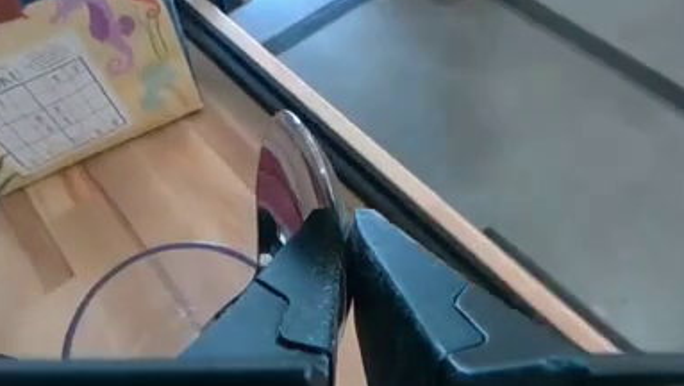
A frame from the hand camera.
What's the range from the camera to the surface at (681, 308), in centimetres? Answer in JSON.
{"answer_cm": 126.5}
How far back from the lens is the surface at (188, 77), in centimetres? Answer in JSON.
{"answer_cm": 43.5}
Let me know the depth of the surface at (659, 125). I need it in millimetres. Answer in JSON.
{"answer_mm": 1502}
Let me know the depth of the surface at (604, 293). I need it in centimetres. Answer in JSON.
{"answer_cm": 128.8}
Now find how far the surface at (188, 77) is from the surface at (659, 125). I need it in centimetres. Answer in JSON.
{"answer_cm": 140.4}
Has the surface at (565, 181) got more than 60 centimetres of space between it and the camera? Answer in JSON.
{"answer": true}
